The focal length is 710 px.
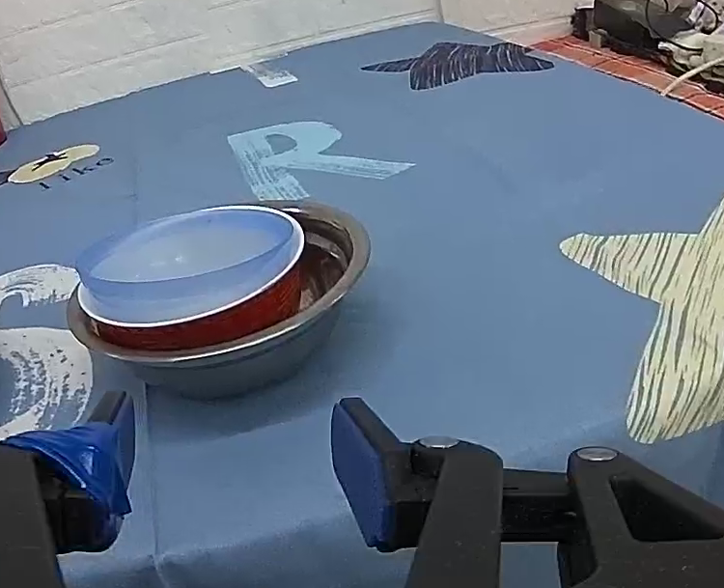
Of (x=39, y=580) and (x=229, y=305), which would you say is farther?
(x=229, y=305)

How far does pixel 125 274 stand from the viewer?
33.8 cm

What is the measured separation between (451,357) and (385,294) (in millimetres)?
69

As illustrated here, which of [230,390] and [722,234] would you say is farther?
[722,234]

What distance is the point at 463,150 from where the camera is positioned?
1.775 ft

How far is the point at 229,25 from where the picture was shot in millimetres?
991

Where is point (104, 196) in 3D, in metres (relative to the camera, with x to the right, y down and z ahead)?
(-0.222, -0.084, 0.594)

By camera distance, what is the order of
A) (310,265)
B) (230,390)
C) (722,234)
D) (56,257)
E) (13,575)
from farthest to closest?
(56,257) > (722,234) > (310,265) > (230,390) > (13,575)

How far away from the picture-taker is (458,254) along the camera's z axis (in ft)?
1.328

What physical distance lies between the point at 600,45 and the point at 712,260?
31.52 inches

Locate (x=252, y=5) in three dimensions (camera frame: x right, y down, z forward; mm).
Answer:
(-152, -421, 987)

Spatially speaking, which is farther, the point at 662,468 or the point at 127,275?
the point at 127,275

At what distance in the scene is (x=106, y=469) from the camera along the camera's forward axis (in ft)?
0.332

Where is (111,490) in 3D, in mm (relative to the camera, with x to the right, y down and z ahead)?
(-36, 30, 100)

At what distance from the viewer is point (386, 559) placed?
0.259m

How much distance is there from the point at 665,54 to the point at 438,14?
36.0cm

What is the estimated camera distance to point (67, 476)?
0.094 meters

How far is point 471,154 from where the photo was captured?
1.747ft

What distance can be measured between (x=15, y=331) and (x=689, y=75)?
81.4 centimetres

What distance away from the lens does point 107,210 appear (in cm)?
56.6

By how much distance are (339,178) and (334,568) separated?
0.337 meters

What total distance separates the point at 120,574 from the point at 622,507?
20.7 cm

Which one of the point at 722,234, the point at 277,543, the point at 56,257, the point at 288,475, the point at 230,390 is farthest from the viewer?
the point at 56,257
